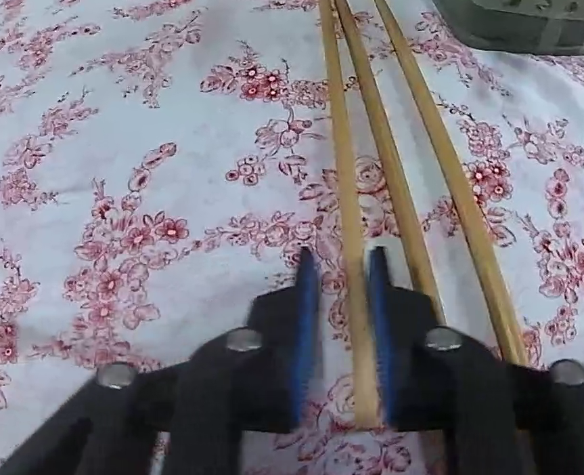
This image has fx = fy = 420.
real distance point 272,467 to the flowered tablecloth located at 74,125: 16.3 cm
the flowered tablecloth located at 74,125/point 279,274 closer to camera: point 279,274
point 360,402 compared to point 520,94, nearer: point 360,402
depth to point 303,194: 14.8 cm
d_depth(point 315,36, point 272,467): 8.2 cm
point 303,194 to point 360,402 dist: 7.4 cm
